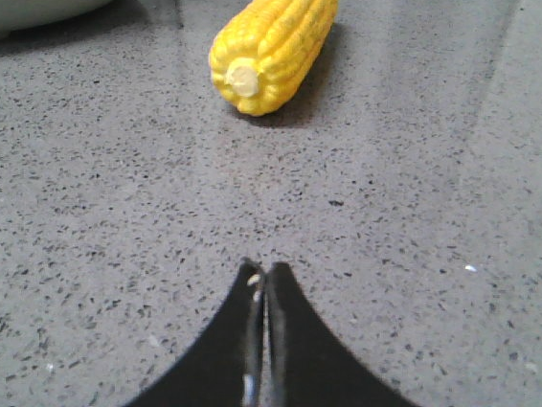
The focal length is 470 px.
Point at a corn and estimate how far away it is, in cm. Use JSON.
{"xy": [275, 39], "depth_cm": 23.0}
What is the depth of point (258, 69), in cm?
22.9
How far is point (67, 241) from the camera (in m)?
0.176
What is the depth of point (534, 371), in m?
0.142
